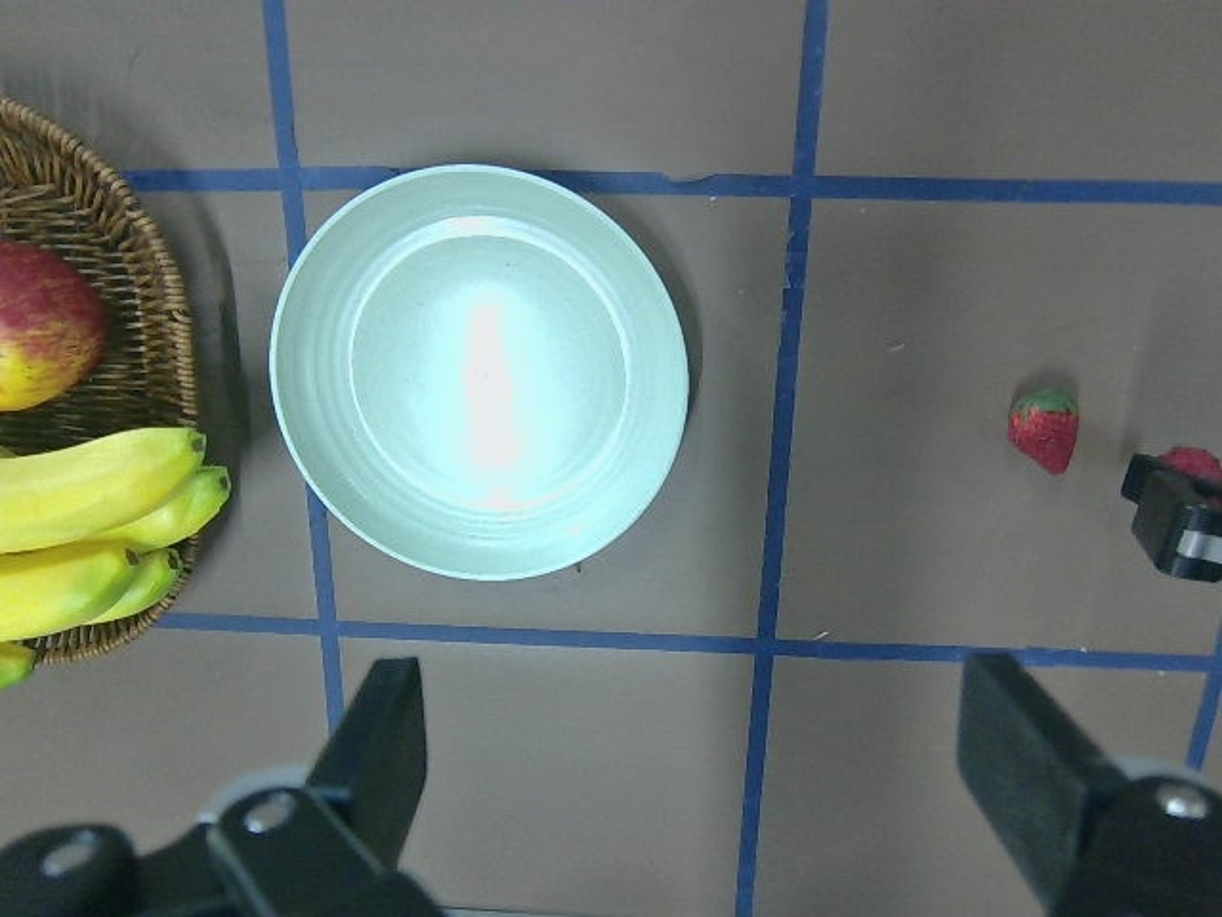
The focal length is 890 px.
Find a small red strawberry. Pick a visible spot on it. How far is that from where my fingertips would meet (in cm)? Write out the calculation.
Where the fingertips would meet: pixel (691, 672), depth ≈ 15.9 cm
Small red strawberry: pixel (1041, 415), depth ≈ 41.1 cm
Forward = object depth - fingertip depth = 41.1 - 15.9 = 25.2 cm
Right of the fingertips ≈ 17.9 cm
Down from the fingertips ≈ -5.7 cm
Distance = √(forward² + right² + down²) = √(25.2² + 17.9² + (-5.7)²) = 31.4 cm
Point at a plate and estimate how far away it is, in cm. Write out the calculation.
Position in the image: (482, 358)
Opposite edges: (270, 372), (686, 372)
Apparent size = 686 - 270 = 416 px
Physical size ≈ 19.6 cm
Depth = focal length × physical size / apparent size = 890 × 19.6 / 416 = 41.9 cm
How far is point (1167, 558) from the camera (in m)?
0.335
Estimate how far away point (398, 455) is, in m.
0.450
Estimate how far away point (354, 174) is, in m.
0.418
